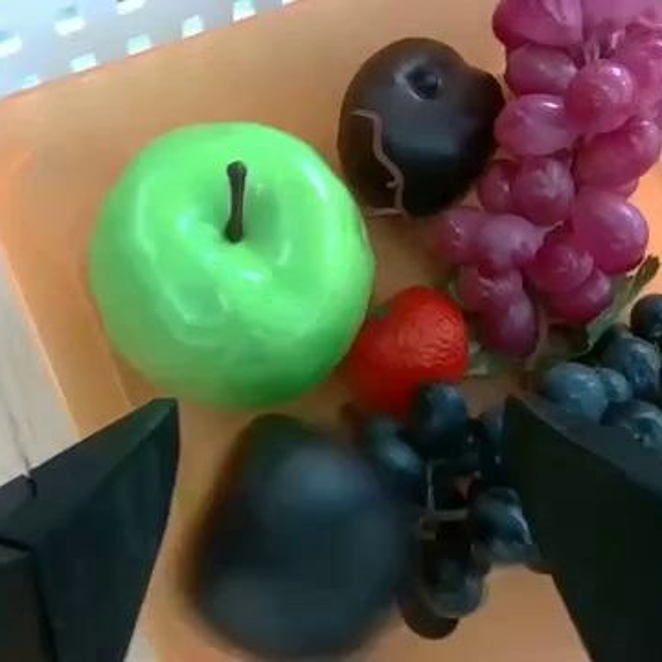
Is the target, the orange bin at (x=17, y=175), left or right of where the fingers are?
left
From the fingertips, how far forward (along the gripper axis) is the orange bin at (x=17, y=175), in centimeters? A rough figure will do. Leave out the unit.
7
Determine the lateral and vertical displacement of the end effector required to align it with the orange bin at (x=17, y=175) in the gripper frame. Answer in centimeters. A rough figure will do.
9 left; 4 up
